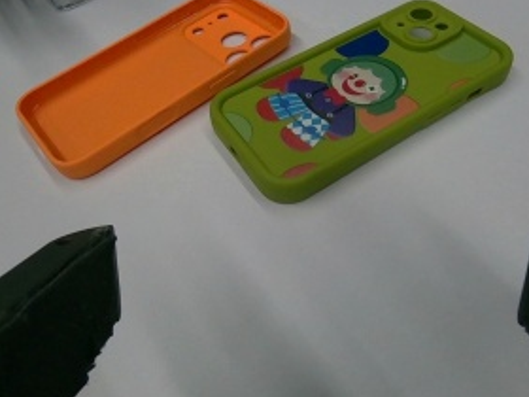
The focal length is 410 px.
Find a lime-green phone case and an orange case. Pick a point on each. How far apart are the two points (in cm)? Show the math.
Lime-green phone case: at (312, 116), depth ≈ 19.8 cm
Orange case: at (99, 108), depth ≈ 23.2 cm
Gap across the image ≈ 11.9 cm
Depth gap = 23.2 - 19.8 = 3.4 cm
Straight-line distance = √(gap across the image² + depth gap²) = √(11.9² + 3.4²) = 12.4 cm
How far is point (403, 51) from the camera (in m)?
0.218
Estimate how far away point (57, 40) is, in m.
0.279
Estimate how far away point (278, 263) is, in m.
0.169
